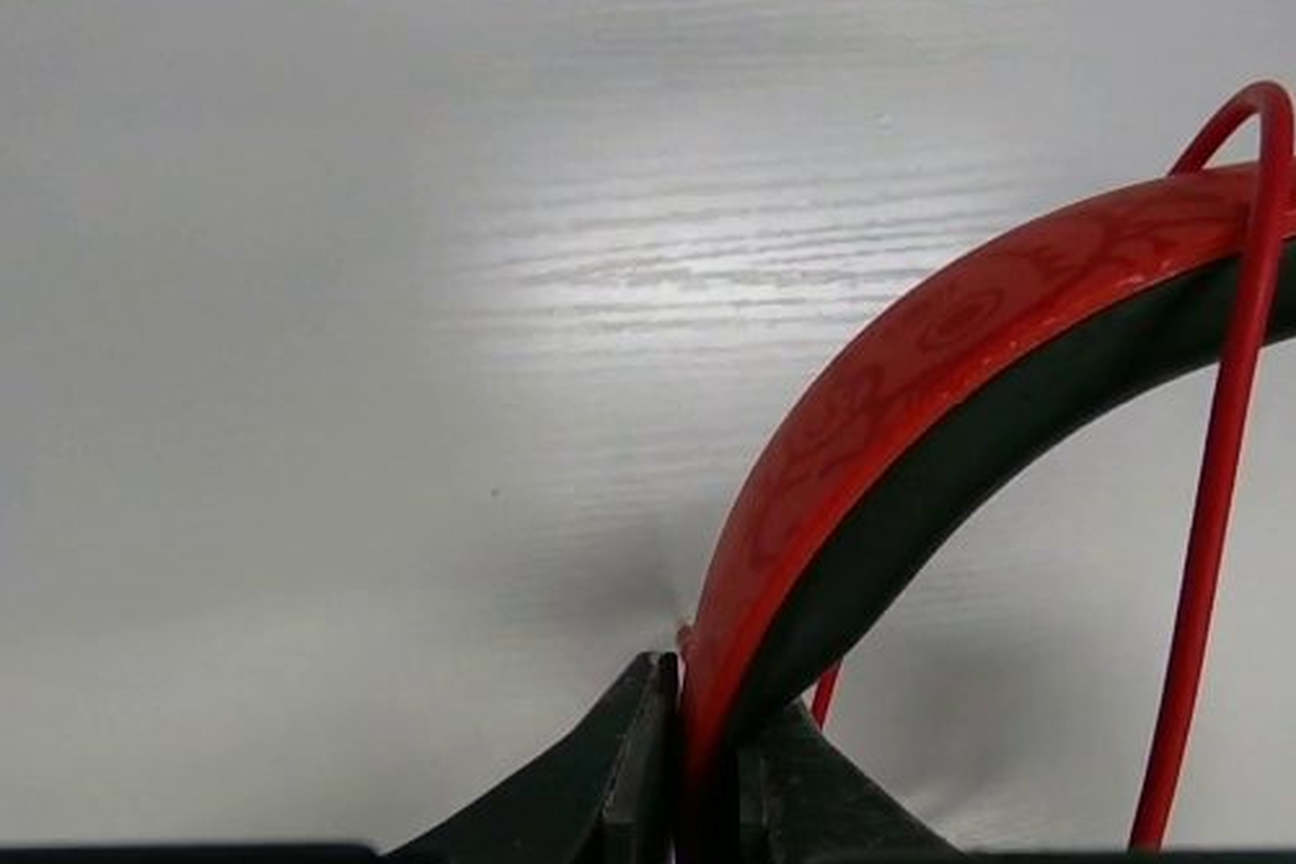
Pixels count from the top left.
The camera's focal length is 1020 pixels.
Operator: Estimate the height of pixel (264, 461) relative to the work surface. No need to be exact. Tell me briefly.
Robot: It's 0 centimetres up.
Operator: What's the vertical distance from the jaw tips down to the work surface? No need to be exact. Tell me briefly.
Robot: I'd estimate 10 centimetres.
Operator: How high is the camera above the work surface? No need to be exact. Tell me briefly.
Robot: It's 25 centimetres up.
